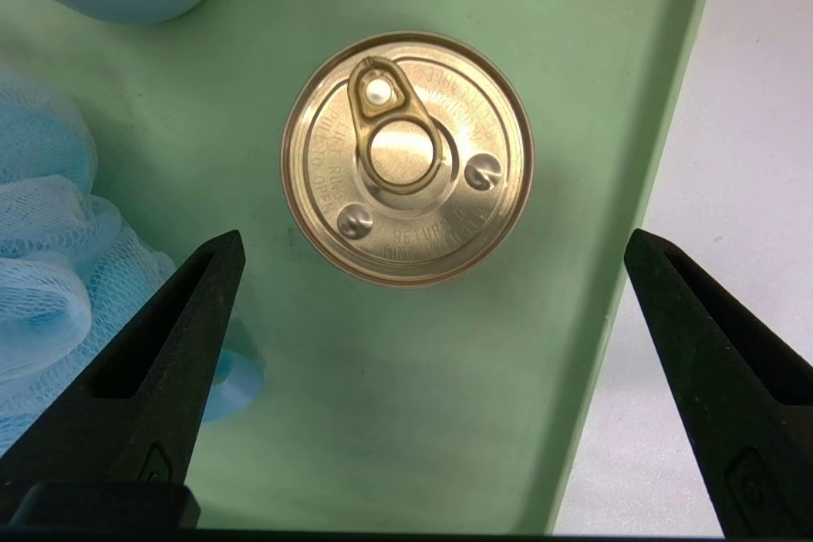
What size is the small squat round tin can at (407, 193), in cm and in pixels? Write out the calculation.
Physical size ≈ 6.6 cm
Edges: (407, 32), (407, 286)
Size in the image = 286 - 32 = 254 px
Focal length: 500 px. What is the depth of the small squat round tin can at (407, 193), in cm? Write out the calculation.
Distance = focal length * physical size / size in the image = 500 * 6.6 / 254 = 13.0 cm
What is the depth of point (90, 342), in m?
0.122
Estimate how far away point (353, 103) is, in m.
0.131
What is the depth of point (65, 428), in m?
0.066
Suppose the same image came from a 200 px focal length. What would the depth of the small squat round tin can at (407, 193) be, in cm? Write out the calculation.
Distance = focal length * physical size / size in the image = 200 * 6.6 / 254 = 5.2 cm
